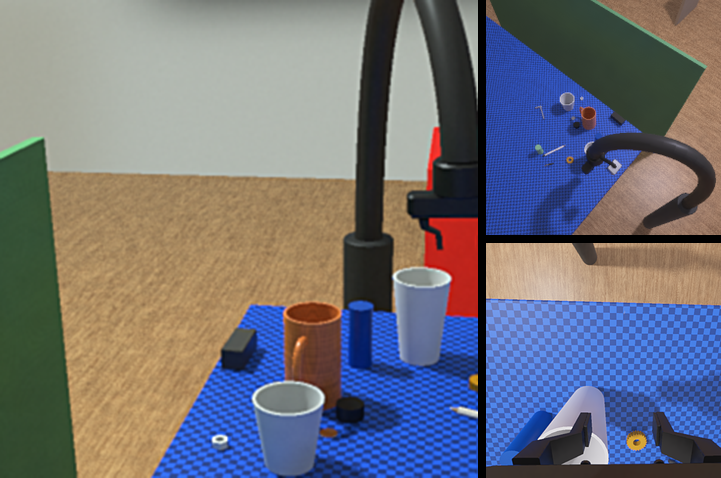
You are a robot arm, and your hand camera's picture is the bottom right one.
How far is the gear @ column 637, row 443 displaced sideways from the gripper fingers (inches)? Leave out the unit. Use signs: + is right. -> 1.1
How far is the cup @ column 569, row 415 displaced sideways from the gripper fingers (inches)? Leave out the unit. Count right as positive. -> -2.1
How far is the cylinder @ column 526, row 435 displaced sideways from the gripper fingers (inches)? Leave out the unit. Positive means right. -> -4.8
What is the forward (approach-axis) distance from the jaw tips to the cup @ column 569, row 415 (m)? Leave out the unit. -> 0.040
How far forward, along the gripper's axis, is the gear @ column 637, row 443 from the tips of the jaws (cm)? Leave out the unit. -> 12.8
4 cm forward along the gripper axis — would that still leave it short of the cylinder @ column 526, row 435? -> yes
